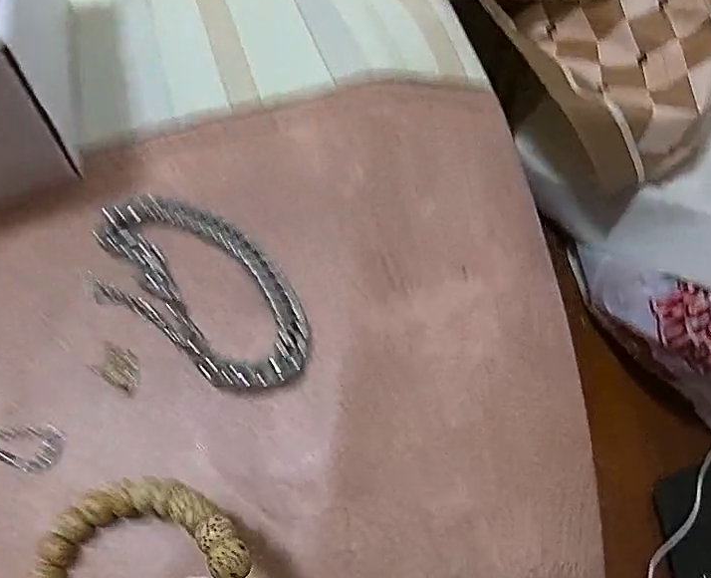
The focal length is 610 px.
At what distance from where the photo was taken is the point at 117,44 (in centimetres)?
23.9

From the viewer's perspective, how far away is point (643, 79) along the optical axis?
569 mm

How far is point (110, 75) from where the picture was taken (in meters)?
0.23

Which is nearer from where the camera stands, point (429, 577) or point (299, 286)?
point (429, 577)

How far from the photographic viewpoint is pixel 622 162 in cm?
54.7

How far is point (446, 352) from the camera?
182 millimetres

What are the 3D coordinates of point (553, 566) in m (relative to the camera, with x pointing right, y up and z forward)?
(0.059, -0.075, 0.157)

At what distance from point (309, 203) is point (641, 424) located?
0.57m

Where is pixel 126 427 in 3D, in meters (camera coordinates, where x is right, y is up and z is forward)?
(-0.066, -0.039, 0.166)

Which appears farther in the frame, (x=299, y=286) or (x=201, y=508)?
(x=299, y=286)

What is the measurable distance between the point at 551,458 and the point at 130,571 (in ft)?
0.41

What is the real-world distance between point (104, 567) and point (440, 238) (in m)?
0.14

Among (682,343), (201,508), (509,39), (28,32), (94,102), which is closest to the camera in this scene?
(201,508)

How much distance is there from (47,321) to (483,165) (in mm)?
159

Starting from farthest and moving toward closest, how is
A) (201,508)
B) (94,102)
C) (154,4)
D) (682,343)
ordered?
(682,343)
(154,4)
(94,102)
(201,508)

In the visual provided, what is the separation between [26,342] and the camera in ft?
0.58

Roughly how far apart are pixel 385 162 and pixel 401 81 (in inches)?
1.70

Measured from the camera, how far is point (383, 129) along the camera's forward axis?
8.64 inches

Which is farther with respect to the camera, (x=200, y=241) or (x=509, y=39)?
(x=509, y=39)

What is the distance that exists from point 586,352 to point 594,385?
3.8 centimetres

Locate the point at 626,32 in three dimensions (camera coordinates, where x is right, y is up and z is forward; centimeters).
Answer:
(30.5, 29.6, 59.3)

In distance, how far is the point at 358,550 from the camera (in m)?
0.15

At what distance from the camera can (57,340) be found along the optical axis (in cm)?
17.7
